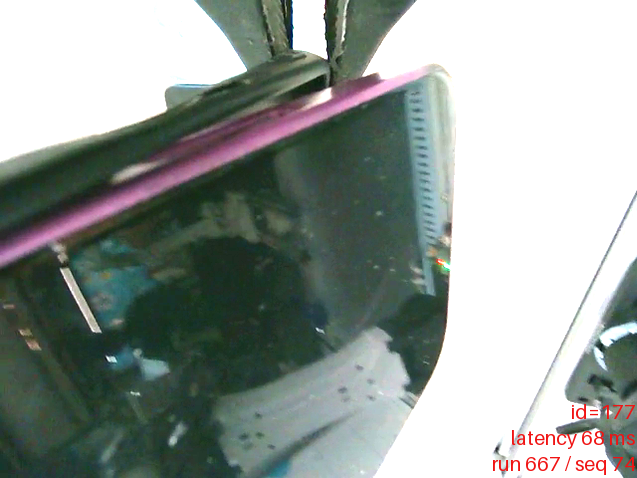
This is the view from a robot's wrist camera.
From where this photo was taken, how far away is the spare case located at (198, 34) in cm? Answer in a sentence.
The distance from the camera to the spare case located at (198, 34) is 35.5cm.
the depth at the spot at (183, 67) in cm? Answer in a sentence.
The z-distance from the camera to the spot at (183, 67) is 37.4cm.
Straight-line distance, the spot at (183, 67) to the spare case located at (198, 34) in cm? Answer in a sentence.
The direct distance between the spot at (183, 67) and the spare case located at (198, 34) works out to 3.5cm.
